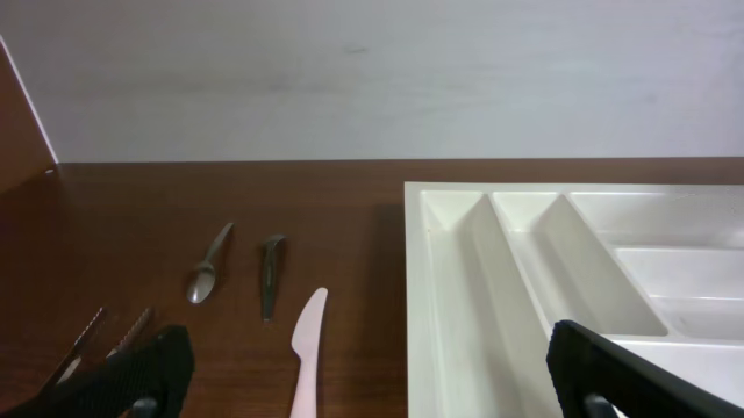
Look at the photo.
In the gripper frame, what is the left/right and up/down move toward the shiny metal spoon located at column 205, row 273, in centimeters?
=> It's 16.3 cm left and 14.4 cm down in the gripper's frame.
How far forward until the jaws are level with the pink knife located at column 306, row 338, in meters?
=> The pink knife located at column 306, row 338: 0.157 m.
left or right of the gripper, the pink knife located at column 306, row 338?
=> Left, that's it.
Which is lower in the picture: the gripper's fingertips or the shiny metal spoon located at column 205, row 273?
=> In the picture, the gripper's fingertips appear lower than the shiny metal spoon located at column 205, row 273.
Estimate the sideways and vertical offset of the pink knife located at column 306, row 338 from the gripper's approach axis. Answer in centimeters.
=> In the gripper's frame, pointing the fingers straight at the pink knife located at column 306, row 338 calls for a shift of 5.4 cm left and 15.6 cm down.
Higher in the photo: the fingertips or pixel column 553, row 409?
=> The fingertips are higher in the photo.
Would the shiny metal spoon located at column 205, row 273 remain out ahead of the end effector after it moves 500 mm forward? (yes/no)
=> No.
